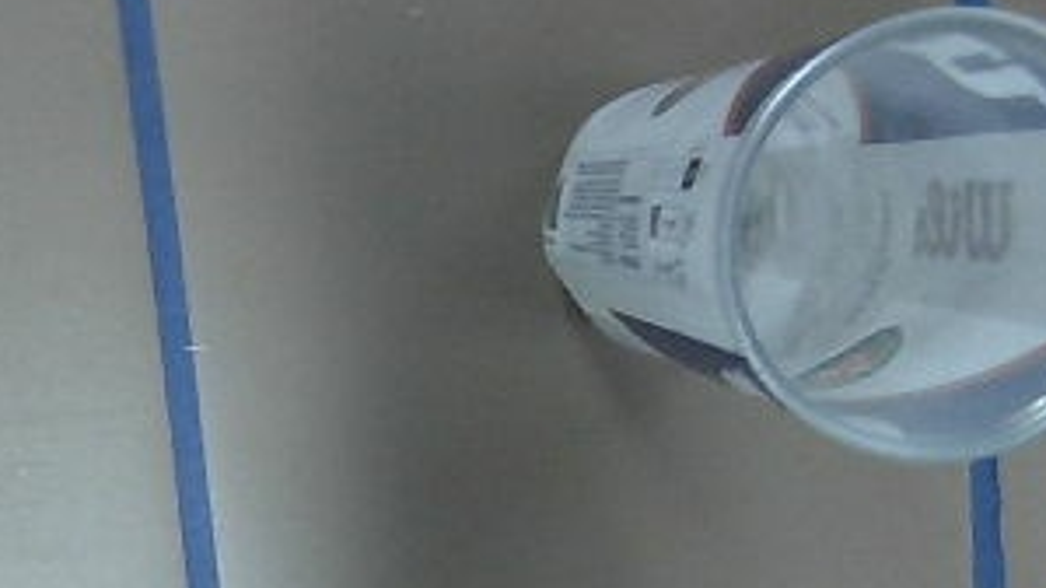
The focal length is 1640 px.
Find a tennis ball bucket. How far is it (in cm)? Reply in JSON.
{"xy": [897, 225], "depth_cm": 36.6}
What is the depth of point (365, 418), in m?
0.49
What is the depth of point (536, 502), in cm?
49.3
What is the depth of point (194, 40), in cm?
47.2
